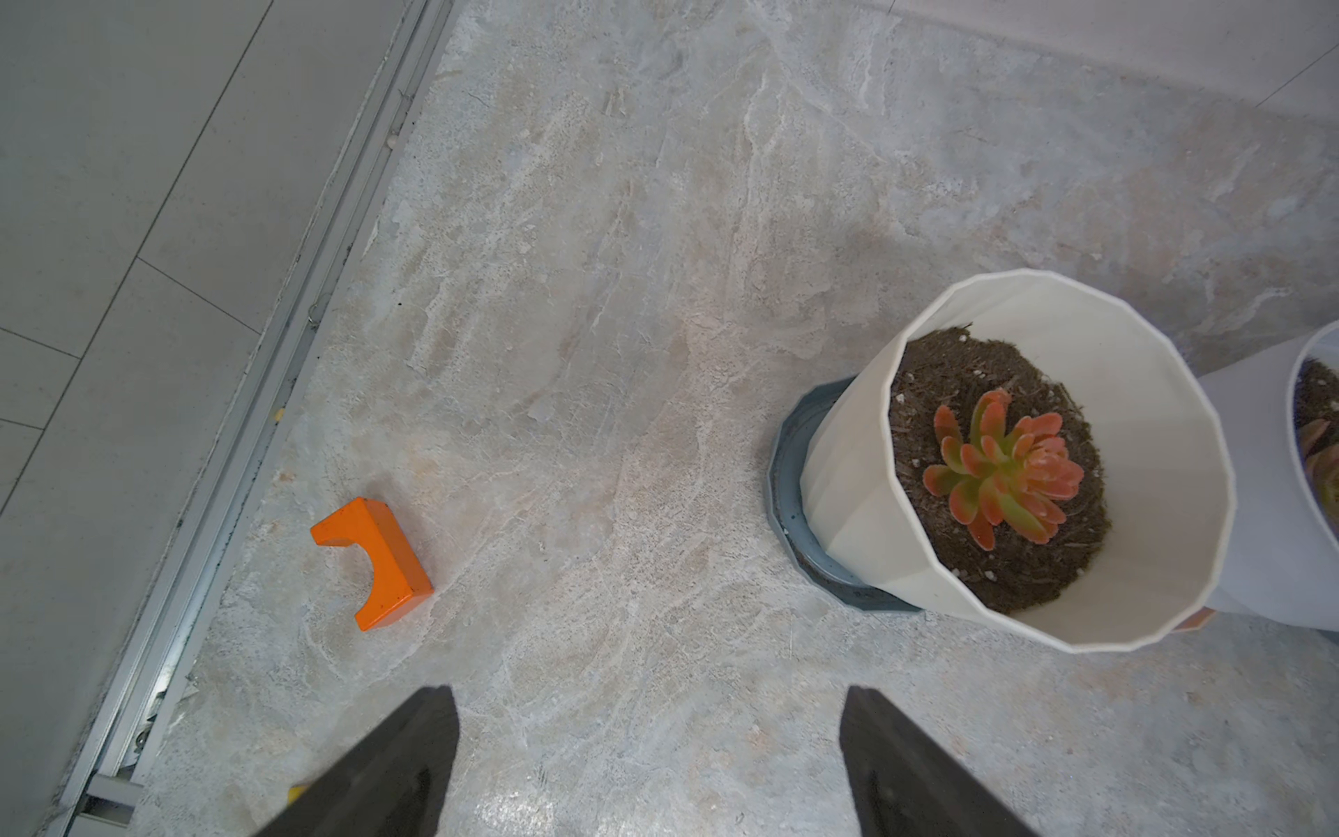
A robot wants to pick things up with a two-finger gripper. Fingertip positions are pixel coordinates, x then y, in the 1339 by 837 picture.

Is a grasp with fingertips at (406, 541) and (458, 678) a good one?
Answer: No

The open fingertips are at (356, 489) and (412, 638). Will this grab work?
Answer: Yes

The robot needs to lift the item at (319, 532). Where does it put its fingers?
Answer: [[367, 493], [414, 626]]

